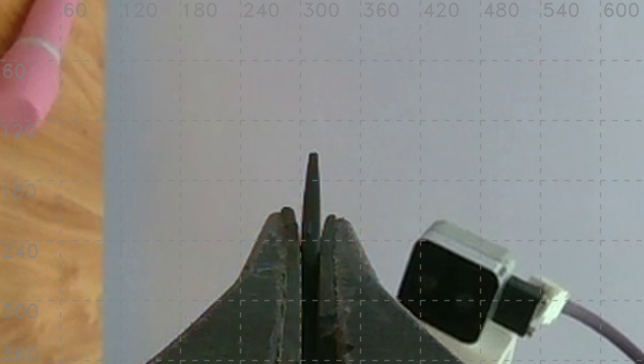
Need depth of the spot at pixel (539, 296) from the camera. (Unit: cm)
About 34.5cm.
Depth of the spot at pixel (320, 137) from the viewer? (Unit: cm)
Close to 88.8cm.
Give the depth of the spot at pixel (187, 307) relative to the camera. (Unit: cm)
85.6cm from the camera.
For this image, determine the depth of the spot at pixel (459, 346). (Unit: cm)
The camera is 36.2cm from the spot at pixel (459, 346).
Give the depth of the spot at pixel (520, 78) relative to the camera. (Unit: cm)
The camera is 90.3cm from the spot at pixel (520, 78).
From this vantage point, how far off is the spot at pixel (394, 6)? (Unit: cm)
Estimated at 91.3cm.
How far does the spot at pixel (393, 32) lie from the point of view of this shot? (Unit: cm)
It's roughly 90.8cm from the lens.
